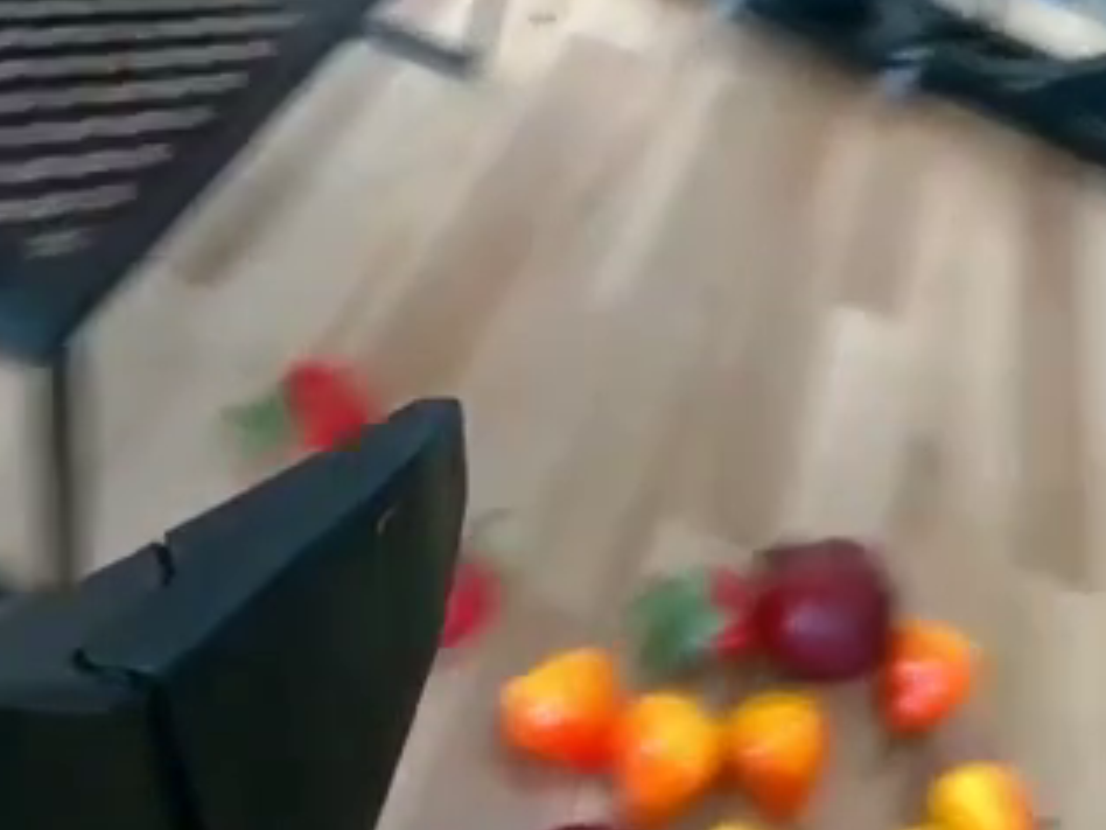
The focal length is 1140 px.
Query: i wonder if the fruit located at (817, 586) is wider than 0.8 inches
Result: yes
